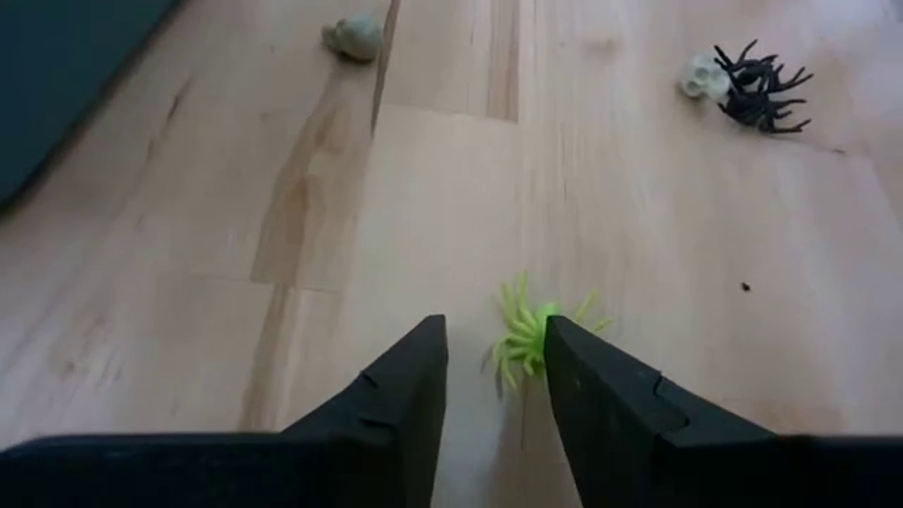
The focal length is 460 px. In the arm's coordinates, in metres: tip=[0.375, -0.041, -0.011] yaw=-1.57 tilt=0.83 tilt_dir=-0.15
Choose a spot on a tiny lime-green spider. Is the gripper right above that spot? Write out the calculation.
Tiny lime-green spider: pixel (525, 335)
Spot straight below the gripper: (497, 337)
Offset right in the image ~ 0.007 m
Offset up in the image ~ 0.001 m
Image right, in the arm's axes = (cos(yaw), sin(yaw)) = (cos(-1.57), sin(-1.57)) = (0.001, -1.000)
Image up, in the arm's axes = (-sin(yaw), cos(yaw)) = (1.000, 0.001)
Move = offset right * image right + offset up * image up = 0.007 * (0.001, -1.000) + 0.001 * (1.000, 0.001) = (0.001, -0.007) m
Target = tip + move = (0.375, -0.041) + (0.001, -0.007) = (0.376, -0.048) m
Length of the move = sqrt(0.001**2 + (-0.007)**2) = 0.007 m
Lined up (within 0.02 m)? 0.007 < 0.02, so yes
